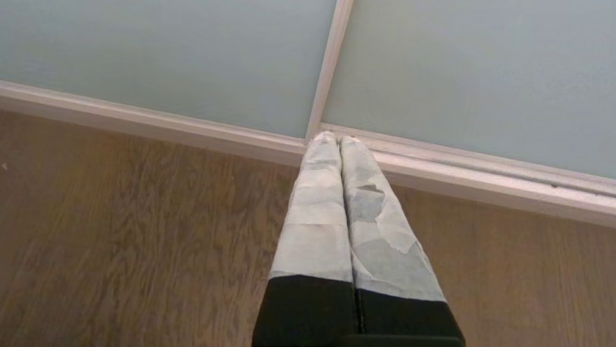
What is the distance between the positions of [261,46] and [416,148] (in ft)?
1.219

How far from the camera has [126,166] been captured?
0.751 metres

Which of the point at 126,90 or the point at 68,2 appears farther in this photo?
the point at 126,90

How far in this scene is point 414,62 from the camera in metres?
0.499

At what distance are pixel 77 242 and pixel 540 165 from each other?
85.9 centimetres

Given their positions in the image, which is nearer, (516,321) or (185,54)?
(185,54)

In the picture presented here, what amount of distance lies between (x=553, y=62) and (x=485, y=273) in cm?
45.2

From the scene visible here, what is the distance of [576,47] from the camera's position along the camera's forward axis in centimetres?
45.3

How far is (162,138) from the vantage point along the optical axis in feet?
2.551

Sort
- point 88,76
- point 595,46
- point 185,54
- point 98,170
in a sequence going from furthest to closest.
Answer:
1. point 98,170
2. point 88,76
3. point 185,54
4. point 595,46

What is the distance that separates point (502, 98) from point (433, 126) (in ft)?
0.388

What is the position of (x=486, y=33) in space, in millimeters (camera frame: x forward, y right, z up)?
(445, 203, 160)

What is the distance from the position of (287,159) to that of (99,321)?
43.3 cm

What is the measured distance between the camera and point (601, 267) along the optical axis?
817 millimetres

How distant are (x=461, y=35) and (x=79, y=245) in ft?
2.277

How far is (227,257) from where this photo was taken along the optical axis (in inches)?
27.98

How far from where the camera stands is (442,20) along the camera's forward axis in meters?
0.432

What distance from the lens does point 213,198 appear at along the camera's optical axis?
0.750 m

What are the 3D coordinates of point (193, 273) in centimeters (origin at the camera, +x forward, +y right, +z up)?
(69.2, -20.6, -17.8)

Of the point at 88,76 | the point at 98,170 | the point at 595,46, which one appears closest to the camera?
the point at 595,46

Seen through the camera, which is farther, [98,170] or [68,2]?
[98,170]

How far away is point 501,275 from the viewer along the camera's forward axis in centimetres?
77.9

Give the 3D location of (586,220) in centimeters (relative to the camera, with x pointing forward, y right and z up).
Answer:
(84.3, 59.8, -10.0)
